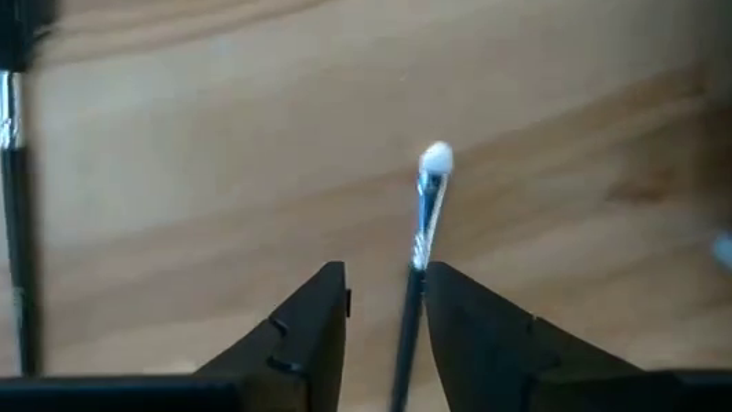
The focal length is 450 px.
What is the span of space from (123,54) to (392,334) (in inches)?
4.80

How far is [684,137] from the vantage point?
14.2 centimetres

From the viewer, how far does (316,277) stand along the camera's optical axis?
0.094m

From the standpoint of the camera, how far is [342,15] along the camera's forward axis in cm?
12.4

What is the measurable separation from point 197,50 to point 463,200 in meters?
0.091

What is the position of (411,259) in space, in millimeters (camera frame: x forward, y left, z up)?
(149, -15, -18)

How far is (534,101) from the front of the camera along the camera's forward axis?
0.443 ft

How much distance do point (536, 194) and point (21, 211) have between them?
161mm

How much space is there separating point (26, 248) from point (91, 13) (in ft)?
0.250

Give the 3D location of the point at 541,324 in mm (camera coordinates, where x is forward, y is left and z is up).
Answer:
(75, -29, -20)

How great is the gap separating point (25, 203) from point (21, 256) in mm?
19

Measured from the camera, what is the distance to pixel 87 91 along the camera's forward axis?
125 mm

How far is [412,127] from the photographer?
0.135m

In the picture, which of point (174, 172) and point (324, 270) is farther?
point (174, 172)

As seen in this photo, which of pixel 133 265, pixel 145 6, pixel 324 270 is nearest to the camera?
pixel 324 270

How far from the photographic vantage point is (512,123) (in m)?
0.137

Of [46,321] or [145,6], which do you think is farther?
[46,321]

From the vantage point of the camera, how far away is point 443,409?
170 mm

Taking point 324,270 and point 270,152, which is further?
point 270,152

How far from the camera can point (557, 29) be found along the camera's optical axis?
0.423ft

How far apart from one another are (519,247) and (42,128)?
0.152 meters

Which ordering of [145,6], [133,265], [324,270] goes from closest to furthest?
1. [324,270]
2. [145,6]
3. [133,265]

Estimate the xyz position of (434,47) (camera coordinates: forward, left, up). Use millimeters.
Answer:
(128, -20, 45)
